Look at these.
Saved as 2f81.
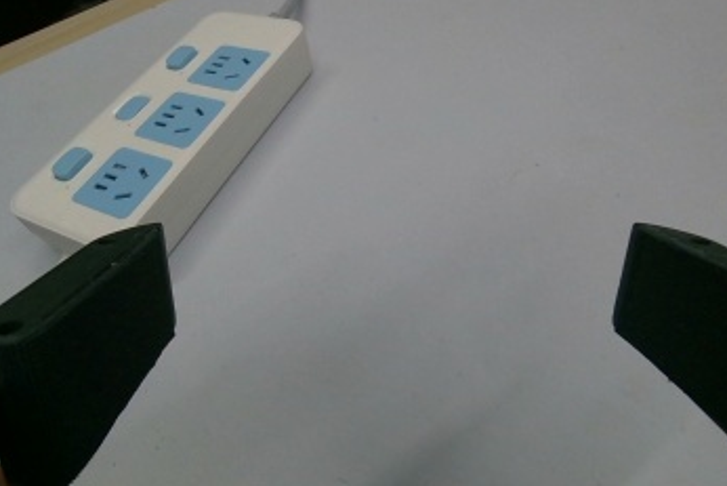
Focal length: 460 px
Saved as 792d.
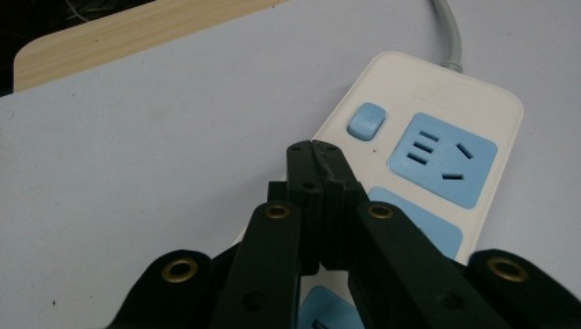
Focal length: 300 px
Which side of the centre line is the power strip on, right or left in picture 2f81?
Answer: left
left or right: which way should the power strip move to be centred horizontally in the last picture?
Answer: left
